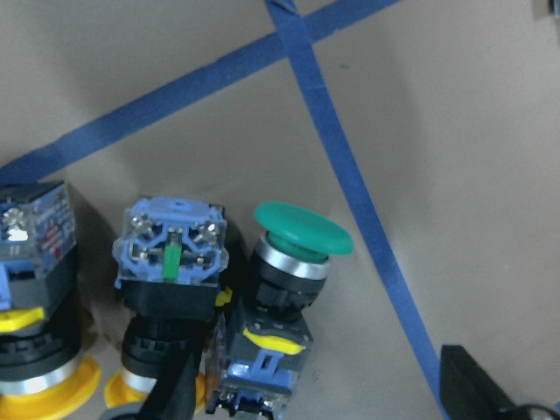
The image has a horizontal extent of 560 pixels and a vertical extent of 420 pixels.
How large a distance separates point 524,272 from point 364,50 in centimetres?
13.4

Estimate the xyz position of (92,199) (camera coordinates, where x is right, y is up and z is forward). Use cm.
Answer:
(-7.2, 0.5, 15.4)

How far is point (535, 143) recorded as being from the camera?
0.597 feet

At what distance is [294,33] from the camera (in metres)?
0.151

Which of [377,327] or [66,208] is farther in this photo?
[377,327]

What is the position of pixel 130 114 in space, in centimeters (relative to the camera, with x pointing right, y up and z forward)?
(-5.6, 3.6, 14.9)

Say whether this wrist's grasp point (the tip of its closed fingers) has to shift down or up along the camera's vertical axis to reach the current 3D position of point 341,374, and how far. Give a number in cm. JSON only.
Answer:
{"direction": "down", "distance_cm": 2.1}

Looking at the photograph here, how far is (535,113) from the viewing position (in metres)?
0.178

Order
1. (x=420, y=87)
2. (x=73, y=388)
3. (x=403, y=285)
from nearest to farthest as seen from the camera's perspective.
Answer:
1. (x=73, y=388)
2. (x=420, y=87)
3. (x=403, y=285)

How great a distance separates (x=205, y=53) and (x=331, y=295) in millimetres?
113

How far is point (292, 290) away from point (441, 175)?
8.6 centimetres

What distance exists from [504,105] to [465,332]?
11.0 cm

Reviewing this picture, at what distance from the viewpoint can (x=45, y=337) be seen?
0.438ft

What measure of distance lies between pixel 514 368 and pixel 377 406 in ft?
0.255

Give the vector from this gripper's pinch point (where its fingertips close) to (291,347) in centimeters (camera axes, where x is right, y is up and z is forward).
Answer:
(-0.9, 0.9, -1.6)

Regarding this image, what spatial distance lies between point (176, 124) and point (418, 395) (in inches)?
6.94

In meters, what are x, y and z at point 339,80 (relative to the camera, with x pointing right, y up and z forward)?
(0.022, 0.052, 0.159)

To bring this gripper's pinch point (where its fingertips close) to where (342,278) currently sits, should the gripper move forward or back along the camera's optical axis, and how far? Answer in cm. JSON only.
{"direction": "forward", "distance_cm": 2.2}

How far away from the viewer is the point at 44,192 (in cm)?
13.3

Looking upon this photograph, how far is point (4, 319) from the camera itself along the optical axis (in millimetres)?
120

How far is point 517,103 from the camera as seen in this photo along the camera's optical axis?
17.5 centimetres

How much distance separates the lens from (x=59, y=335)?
0.450ft

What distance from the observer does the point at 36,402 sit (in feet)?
0.442

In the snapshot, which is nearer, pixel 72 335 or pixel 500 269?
pixel 72 335

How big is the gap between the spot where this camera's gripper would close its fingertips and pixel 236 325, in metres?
0.036

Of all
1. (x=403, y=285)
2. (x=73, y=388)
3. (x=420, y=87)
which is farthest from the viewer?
(x=403, y=285)
